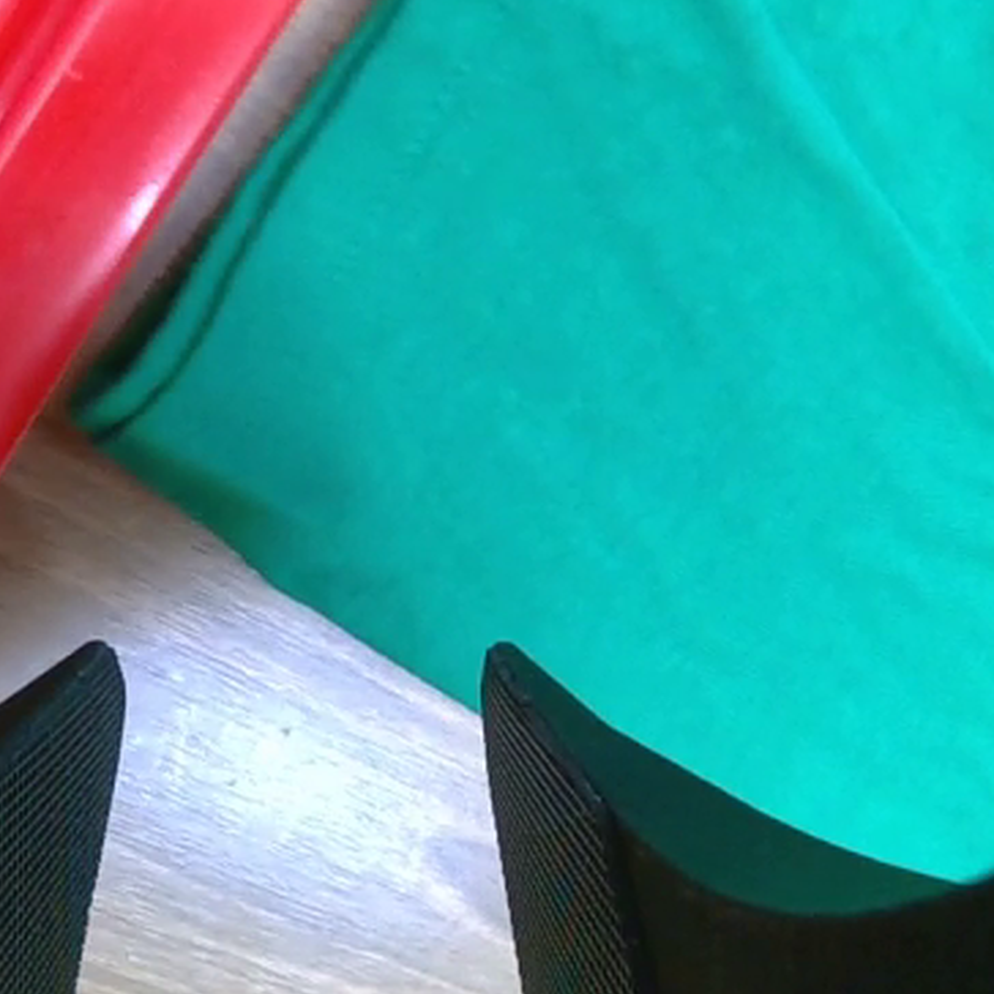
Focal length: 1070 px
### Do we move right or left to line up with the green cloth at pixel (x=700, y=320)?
Right!

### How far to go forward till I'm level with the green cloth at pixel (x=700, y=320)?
Approximately 7.2 centimeters.

